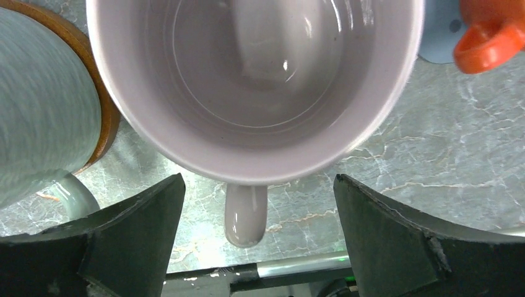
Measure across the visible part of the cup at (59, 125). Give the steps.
Actual span ≈ 10.4 cm
Edge pixels: (59, 17), (59, 199)
Apparent span = 199 − 17 = 182 px
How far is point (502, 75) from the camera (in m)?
0.166
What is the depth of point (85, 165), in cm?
17.4
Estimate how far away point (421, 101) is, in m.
0.172
